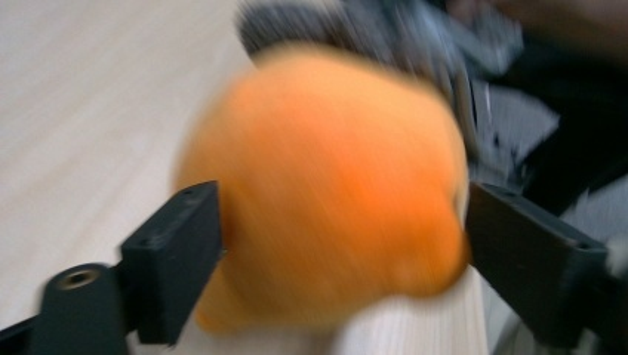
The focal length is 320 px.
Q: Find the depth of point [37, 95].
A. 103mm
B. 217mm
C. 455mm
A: B.
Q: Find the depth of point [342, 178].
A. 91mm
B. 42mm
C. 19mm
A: A.
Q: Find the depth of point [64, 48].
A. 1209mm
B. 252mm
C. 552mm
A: B.
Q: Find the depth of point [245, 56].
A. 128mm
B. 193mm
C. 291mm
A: C.
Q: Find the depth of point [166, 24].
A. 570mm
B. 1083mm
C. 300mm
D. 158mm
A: C.
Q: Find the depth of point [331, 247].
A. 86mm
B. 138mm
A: A.
